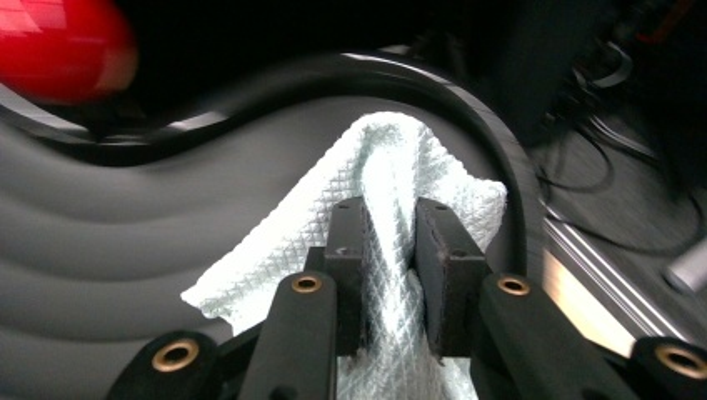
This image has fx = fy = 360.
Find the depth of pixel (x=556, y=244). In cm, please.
Maybe 113.7cm.
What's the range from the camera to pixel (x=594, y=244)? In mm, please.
Pixel (x=594, y=244) sits about 1140mm away.
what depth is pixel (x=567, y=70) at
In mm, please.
I'd say 1051mm.
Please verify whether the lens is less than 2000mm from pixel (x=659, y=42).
yes
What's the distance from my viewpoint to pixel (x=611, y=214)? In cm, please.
About 120.9cm from the camera.
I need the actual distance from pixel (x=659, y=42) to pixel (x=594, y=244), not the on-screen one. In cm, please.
Approximately 78.6cm.
